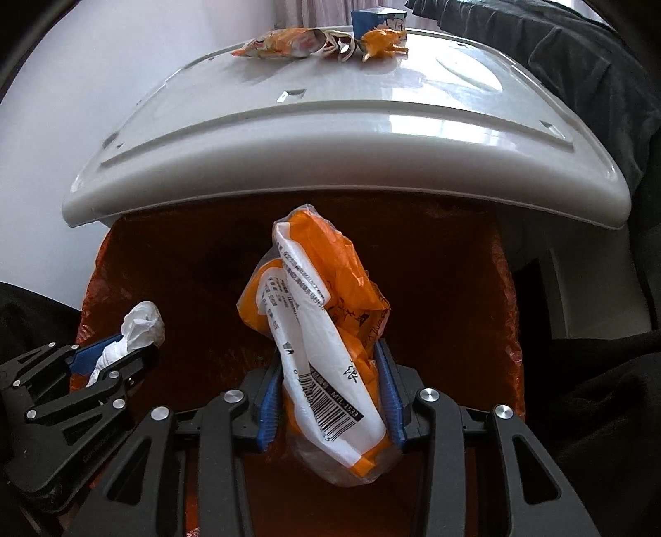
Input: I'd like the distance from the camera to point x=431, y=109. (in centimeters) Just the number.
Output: 13.5
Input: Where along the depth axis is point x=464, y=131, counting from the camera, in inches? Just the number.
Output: 4.9
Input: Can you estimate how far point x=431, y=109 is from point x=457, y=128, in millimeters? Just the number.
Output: 26
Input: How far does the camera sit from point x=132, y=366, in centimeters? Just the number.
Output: 11.3
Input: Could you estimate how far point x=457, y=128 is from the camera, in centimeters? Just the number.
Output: 12.6
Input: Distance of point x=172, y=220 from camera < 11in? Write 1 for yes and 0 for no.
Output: 1
